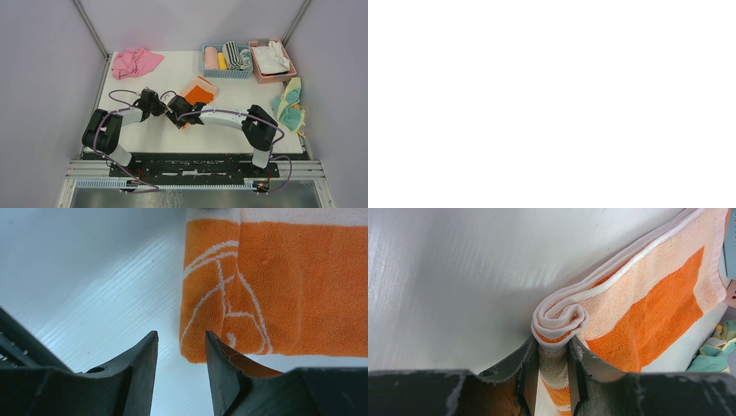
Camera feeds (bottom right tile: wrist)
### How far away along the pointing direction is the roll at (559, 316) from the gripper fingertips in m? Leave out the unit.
0.006

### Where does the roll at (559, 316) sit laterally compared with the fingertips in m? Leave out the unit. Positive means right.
+0.005

